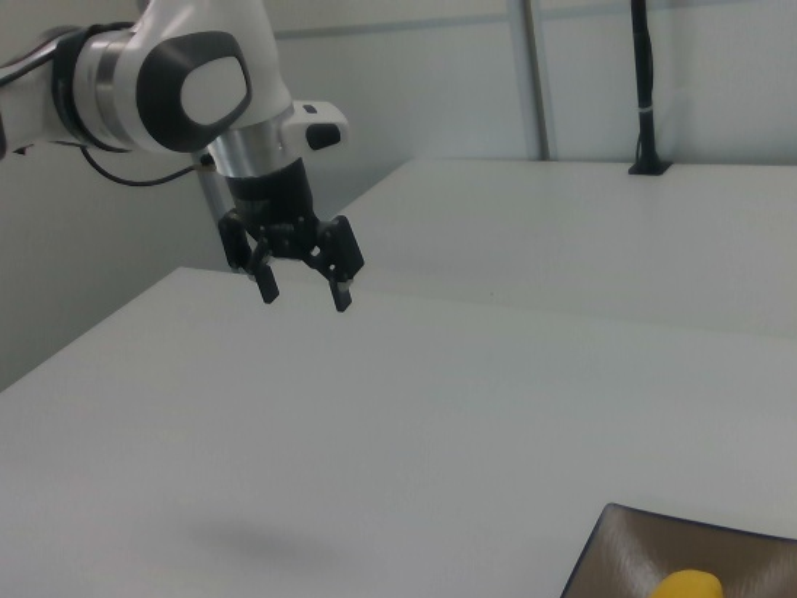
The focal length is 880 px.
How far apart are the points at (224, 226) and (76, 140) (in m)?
0.184
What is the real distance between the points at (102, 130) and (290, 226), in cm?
20.5
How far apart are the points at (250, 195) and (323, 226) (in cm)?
7.5
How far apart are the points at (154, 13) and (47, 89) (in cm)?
10.9
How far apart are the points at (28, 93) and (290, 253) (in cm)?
27.7
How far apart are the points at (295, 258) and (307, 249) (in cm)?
2.0
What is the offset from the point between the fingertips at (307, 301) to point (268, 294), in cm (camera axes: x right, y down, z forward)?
-4.4, -0.8, 0.7
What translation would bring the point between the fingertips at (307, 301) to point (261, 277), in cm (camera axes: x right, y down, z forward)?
-4.8, -2.6, -0.8
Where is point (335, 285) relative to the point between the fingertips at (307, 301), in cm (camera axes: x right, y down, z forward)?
3.6, -1.4, -4.5
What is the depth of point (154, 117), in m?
0.687
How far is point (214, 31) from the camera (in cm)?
72.2
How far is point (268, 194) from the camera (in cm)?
83.2
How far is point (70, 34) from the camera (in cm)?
74.0
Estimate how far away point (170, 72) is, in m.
0.681
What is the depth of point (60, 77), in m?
0.715
